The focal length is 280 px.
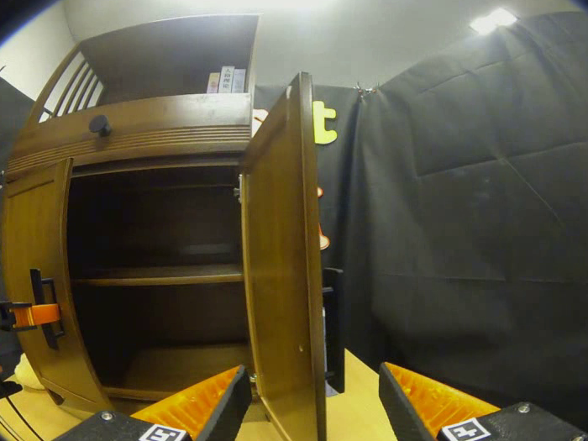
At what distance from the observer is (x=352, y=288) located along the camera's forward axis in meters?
1.104

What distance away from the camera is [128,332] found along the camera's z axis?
648 mm

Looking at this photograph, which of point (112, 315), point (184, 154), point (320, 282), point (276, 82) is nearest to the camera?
point (320, 282)

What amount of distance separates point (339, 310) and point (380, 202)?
0.851 meters

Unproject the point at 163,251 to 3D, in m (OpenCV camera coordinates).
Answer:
(-0.356, 0.087, 0.668)

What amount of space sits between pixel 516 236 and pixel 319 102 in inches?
45.63

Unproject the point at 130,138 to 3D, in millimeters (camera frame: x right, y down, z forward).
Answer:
(-281, -168, 386)

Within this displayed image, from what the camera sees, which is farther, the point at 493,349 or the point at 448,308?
the point at 448,308

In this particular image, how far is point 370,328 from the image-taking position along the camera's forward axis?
0.951 metres

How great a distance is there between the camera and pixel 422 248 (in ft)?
2.599

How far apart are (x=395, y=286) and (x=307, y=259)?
789 mm

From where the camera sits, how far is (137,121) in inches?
15.60

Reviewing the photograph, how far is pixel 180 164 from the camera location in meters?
0.419

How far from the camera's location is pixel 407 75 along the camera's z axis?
967mm

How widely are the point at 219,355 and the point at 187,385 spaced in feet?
0.573

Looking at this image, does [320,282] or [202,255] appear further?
[202,255]

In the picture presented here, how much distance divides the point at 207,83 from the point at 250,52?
222 mm

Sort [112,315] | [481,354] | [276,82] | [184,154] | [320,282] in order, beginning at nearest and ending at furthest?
1. [320,282]
2. [184,154]
3. [481,354]
4. [112,315]
5. [276,82]

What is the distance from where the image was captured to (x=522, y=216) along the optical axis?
0.500 meters

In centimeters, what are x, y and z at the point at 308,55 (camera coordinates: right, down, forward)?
(6.5, -114.4, 134.9)

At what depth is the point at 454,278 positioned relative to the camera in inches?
26.15

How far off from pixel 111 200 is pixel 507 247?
1080 mm

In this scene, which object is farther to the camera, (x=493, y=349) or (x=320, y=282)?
(x=493, y=349)
